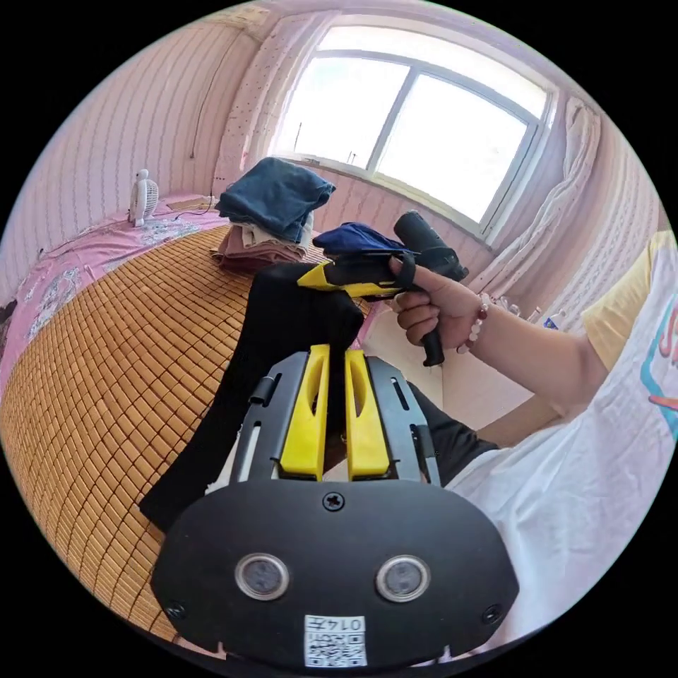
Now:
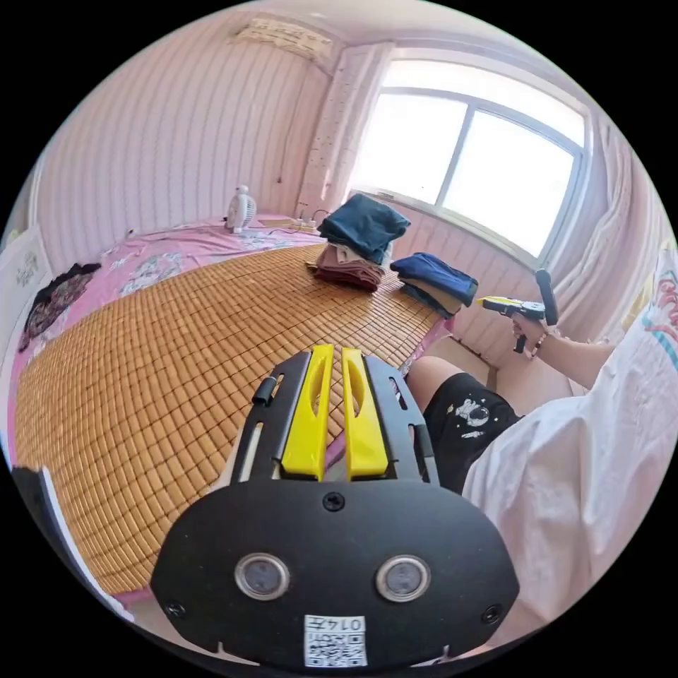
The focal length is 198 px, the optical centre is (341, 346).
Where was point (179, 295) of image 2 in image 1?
[73, 327]
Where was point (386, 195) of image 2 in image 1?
[312, 161]
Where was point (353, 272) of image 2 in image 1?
[264, 256]
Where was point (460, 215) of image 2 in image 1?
[395, 179]
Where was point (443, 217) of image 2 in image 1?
[376, 182]
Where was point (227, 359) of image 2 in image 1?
[121, 414]
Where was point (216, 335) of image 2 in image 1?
[108, 380]
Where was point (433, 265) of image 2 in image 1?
[365, 237]
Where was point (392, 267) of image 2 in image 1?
[315, 243]
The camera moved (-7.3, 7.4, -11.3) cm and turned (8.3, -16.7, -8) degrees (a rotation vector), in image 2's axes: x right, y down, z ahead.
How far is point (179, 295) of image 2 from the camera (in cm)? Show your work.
Same point in image 1: (73, 327)
Lens distortion: too large to triangulate
Estimated depth ≈ 51.4 cm
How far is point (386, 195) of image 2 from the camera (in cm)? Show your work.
Same point in image 1: (312, 161)
Lens distortion: too large to triangulate
Estimated depth ≈ 144.5 cm
